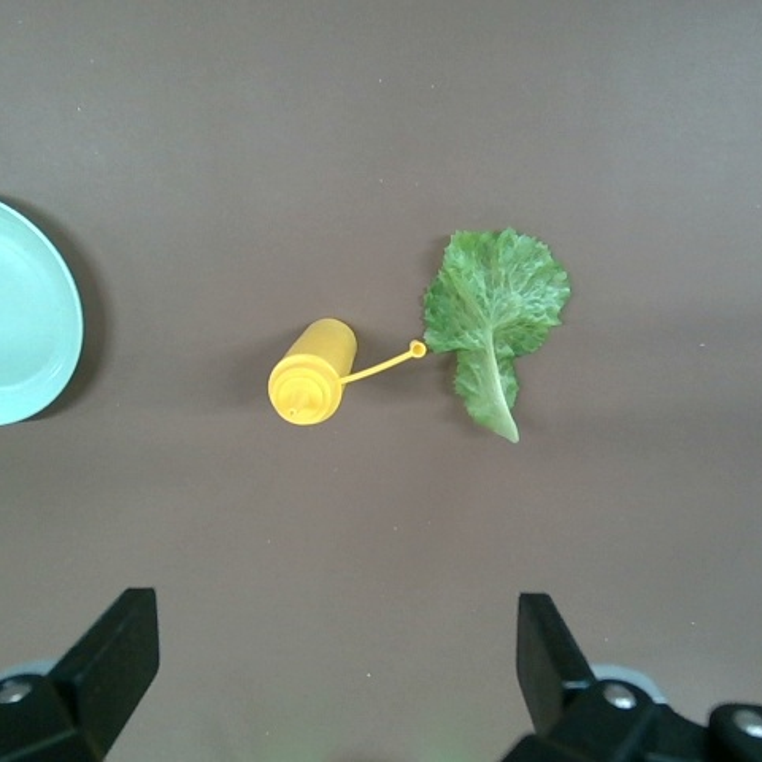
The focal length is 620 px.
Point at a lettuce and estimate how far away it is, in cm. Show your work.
Position in the image: (497, 294)
Endpoints: (461, 395), (519, 236)
Span in the image = sqrt((519 - 461)^2 + (395 - 236)^2) = 169 px
Real span: about 13.7 cm
Depth = focal length * real span / span in the image = 620 * 13.7 / 169 = 50.3 cm
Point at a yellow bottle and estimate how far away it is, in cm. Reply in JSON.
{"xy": [310, 377], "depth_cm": 38.0}
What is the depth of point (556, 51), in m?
0.46
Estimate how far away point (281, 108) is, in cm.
47.7
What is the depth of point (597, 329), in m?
0.52
